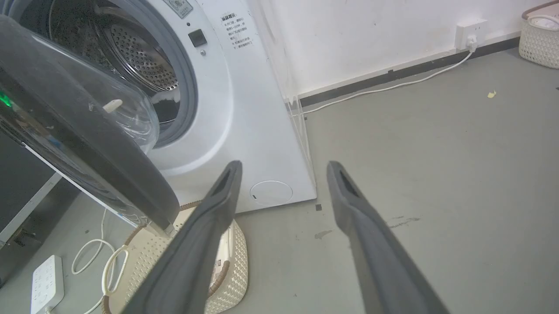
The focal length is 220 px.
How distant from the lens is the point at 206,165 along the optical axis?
1.635 ft

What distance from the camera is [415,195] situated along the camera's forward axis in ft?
1.744

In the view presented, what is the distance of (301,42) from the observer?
0.818 metres

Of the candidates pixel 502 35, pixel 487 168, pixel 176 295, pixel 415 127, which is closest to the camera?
pixel 176 295

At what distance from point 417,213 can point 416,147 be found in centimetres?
22.8

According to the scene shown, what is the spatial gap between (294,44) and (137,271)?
2.905 feet

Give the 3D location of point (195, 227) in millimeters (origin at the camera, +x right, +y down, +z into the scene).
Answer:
(-27, 24, 72)

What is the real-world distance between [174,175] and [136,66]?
440 millimetres

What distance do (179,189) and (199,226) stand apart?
21.22 inches

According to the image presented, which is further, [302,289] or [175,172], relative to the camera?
[175,172]

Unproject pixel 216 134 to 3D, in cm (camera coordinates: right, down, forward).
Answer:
(-12.7, -4.4, 45.7)

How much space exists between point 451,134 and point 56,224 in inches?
67.24

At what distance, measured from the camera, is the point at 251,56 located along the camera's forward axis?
33.4 centimetres

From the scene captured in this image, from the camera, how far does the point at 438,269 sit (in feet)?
1.348

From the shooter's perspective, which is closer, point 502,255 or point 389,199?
point 502,255

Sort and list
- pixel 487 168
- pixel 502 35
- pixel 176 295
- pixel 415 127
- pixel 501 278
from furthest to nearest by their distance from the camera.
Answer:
pixel 502 35
pixel 415 127
pixel 487 168
pixel 501 278
pixel 176 295

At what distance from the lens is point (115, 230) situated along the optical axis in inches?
32.25

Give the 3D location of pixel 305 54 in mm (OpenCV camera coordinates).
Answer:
(116, -401, 849)

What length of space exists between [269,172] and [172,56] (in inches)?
12.06

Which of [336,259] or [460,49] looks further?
[460,49]

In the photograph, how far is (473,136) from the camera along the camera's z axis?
0.591 m

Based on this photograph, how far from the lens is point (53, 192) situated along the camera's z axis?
3.641 ft

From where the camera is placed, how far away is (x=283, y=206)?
643mm
